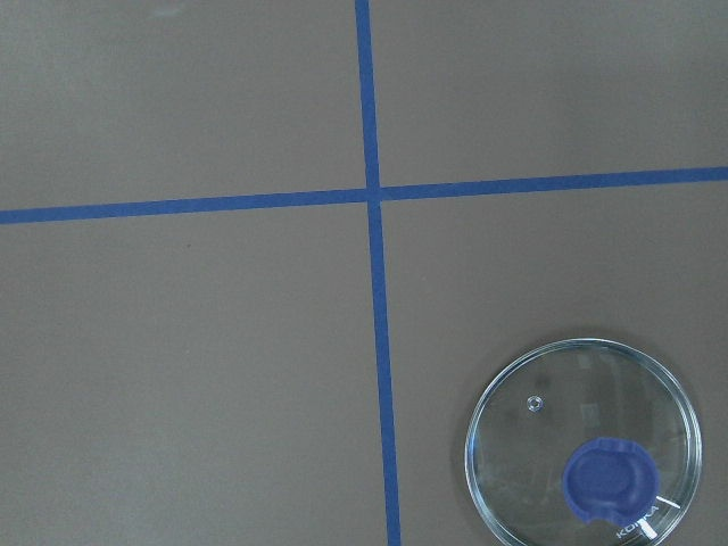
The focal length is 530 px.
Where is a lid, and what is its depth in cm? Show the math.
Pixel: (564, 414)
Endpoints: (466, 442), (700, 442)
Span in pixels = 700 - 466 = 234 px
True span ≈ 17.0 cm
Depth = focal length × true span / span in pixels = 530 × 17.0 / 234 = 38.5 cm
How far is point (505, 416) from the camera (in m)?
0.392
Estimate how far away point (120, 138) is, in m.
0.391
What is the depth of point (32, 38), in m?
0.389
